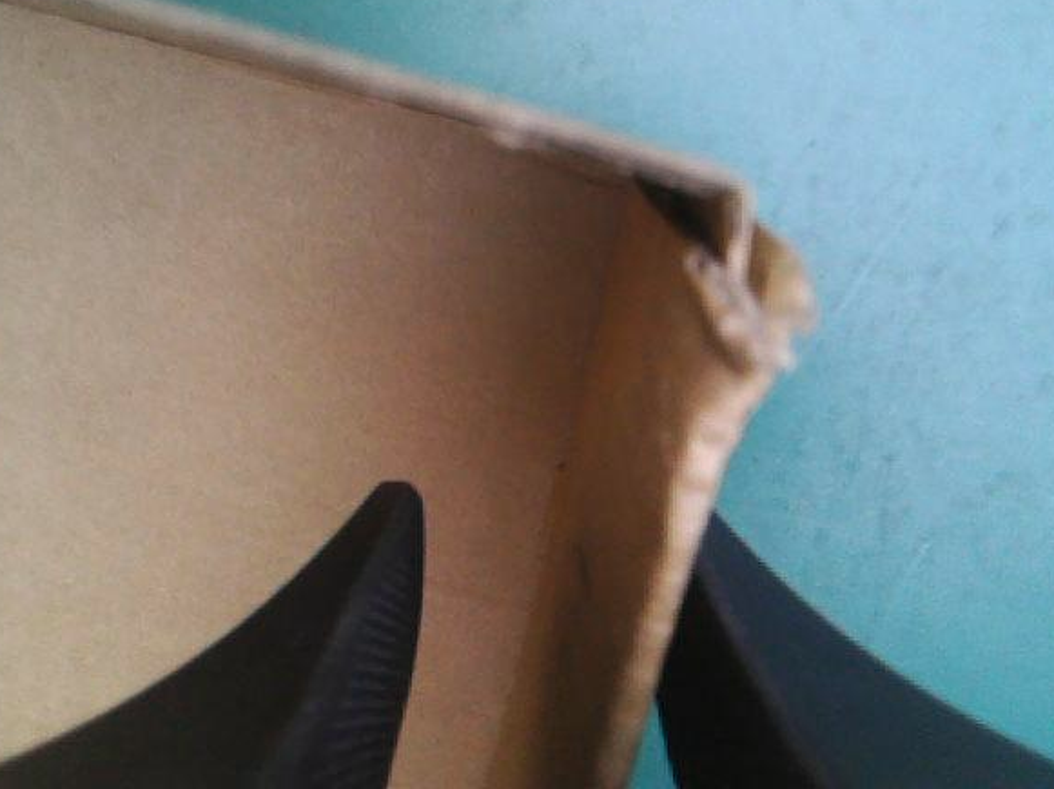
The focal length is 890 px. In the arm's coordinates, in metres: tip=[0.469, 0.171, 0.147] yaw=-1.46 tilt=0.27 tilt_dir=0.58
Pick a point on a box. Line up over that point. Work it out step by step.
Box: pixel (265, 272)
Where the gripper would land: (565, 444)
Offset right in the image ≈ -0.060 m
Offset up in the image ≈ 0.032 m
Image right, in the arm's axes = (cos(yaw), sin(yaw)) = (cos(-1.46), sin(-1.46)) = (0.111, -0.994)
Image up, in the arm's axes = (-sin(yaw), cos(yaw)) = (0.994, 0.111)
Move = offset right × image right + offset up × image up = -0.060 × (0.111, -0.994) + 0.032 × (0.994, 0.111) = (0.025, 0.063) m
Target = tip + move = (0.469, 0.171) + (0.025, 0.063) = (0.494, 0.234) m
Distance to move = √(0.025² + 0.063²) = 0.068 m
Lined up before moving (within 0.02 m)? 0.068 ≥ 0.02, so no
